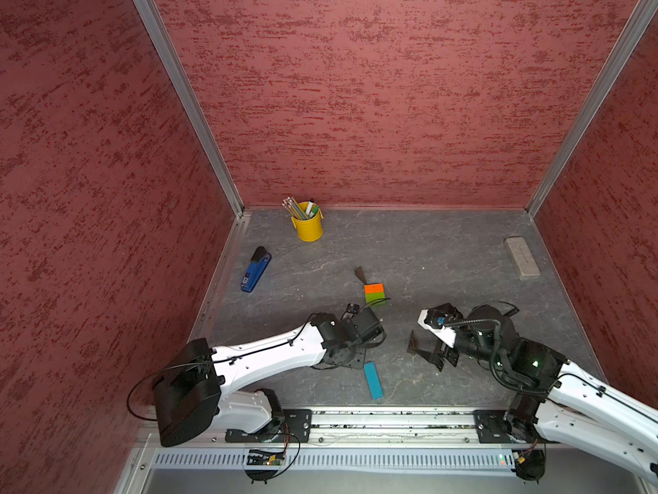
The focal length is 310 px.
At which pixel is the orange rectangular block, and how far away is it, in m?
(372, 287), 0.977 m
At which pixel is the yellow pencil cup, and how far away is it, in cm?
(309, 230), 110.9 cm
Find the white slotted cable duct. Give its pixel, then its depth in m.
(225, 458), 0.717 m
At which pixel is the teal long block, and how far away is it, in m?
(370, 370), 0.834 m
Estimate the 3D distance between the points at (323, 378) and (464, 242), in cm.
67.2
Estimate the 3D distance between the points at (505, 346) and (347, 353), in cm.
29.1
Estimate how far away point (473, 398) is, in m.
0.80
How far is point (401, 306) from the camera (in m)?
0.97
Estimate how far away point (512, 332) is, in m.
0.55
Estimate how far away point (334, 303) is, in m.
0.97
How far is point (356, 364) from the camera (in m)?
0.71
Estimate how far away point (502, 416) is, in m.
0.77
